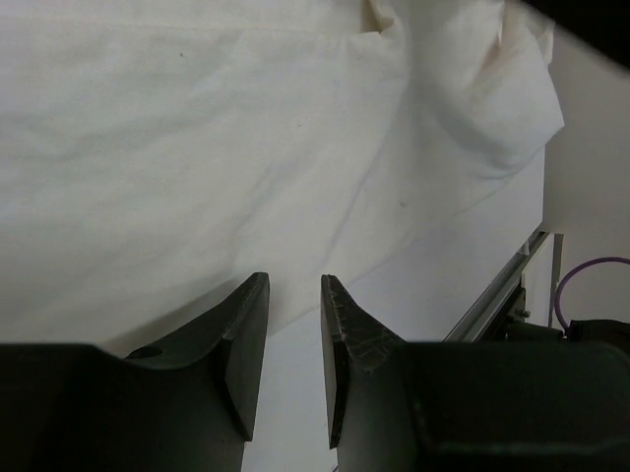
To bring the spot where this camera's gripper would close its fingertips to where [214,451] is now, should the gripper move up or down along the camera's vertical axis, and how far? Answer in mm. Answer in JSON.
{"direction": "down", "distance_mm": 25}

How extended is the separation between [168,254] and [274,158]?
0.204 ft

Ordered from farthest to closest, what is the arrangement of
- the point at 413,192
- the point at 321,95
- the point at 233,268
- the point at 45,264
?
1. the point at 413,192
2. the point at 321,95
3. the point at 233,268
4. the point at 45,264

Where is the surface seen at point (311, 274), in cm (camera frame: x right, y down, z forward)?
(0.2, 1.8, 19.5)

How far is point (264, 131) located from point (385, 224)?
112 mm

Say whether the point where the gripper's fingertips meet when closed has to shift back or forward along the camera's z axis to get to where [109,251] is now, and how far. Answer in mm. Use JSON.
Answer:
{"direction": "back", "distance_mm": 29}

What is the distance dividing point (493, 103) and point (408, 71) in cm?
11.6

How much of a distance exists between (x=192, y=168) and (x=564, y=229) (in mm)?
692

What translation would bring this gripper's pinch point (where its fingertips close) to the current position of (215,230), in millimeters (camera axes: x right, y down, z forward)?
(-30, -20, 0)

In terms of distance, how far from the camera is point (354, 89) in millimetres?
206

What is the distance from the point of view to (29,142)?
0.102 meters

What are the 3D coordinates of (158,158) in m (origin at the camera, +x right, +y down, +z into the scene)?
(-0.050, -0.027, 0.130)

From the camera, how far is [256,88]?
157mm

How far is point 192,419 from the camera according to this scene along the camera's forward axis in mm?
59

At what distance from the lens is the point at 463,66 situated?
0.985 ft

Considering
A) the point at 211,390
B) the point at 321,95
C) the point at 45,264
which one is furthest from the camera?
the point at 321,95

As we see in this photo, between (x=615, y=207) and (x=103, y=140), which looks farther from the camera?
(x=615, y=207)

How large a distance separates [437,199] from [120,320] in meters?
0.243

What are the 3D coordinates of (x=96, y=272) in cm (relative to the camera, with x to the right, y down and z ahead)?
(-6.5, 1.0, 11.9)

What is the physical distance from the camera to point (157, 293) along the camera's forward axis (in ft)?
0.441

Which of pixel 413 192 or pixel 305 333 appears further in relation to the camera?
pixel 413 192

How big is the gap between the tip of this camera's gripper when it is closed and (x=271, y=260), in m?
0.027

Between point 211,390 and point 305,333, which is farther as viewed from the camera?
point 305,333

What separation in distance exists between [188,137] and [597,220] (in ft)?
2.261

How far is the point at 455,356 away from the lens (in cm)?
3.4

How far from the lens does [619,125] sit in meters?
0.544

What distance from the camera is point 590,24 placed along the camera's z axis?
17.5 cm
